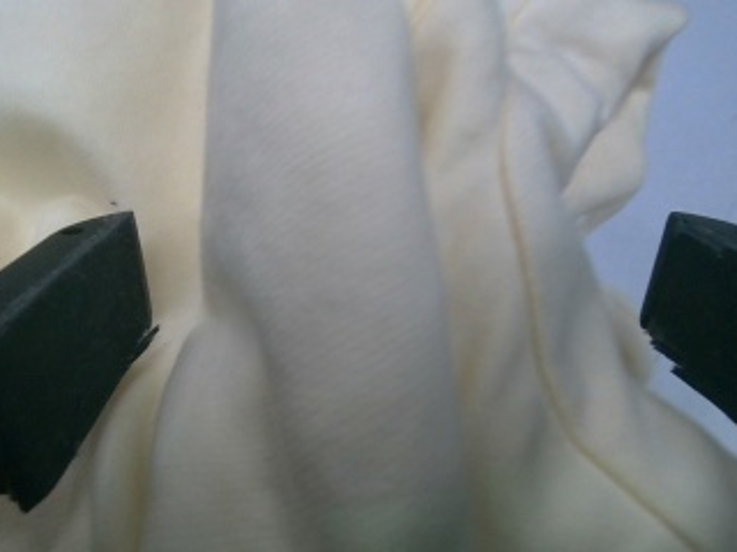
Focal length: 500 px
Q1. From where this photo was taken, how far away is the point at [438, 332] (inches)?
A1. I'd estimate 2.4in.

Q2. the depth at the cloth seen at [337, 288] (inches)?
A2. Close to 2.3in.

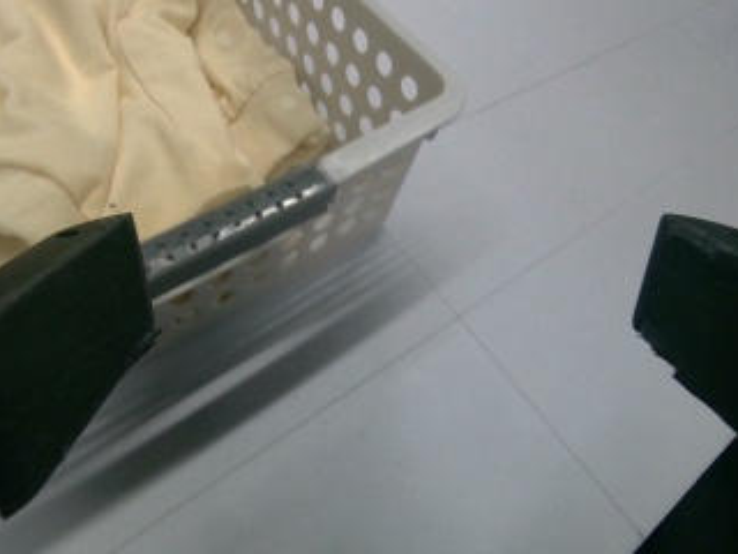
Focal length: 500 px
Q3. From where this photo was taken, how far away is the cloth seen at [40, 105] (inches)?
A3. I'd estimate 7.4in.

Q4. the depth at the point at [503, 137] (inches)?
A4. Close to 11.2in.

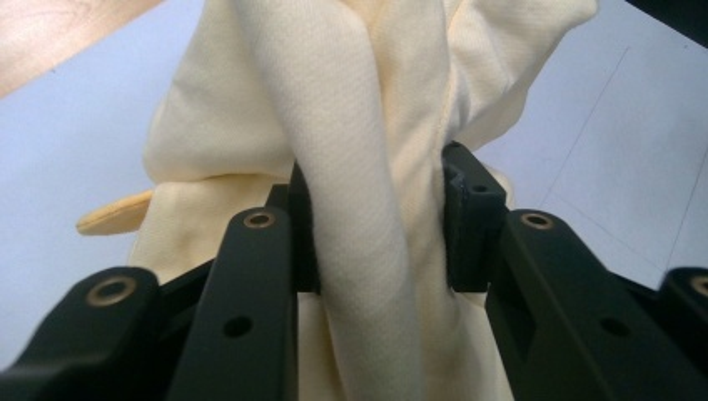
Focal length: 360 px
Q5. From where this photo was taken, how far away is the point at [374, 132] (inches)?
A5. I'd estimate 3.1in.

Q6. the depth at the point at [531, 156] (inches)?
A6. Close to 10.2in.

